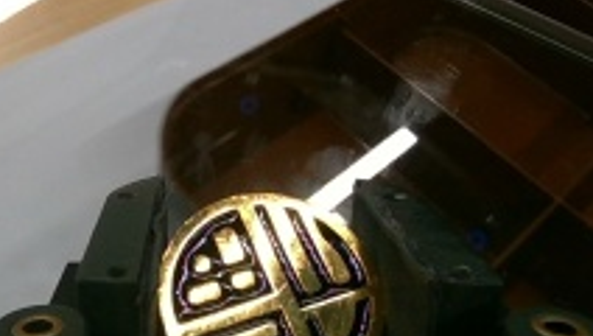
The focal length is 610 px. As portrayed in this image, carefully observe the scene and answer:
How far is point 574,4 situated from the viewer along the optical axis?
0.345m

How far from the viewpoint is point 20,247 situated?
25.0 centimetres

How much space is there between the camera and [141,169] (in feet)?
0.948

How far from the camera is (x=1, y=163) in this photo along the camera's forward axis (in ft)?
0.893

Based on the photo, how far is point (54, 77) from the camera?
0.310 meters

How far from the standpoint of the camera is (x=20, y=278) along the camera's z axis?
0.243m
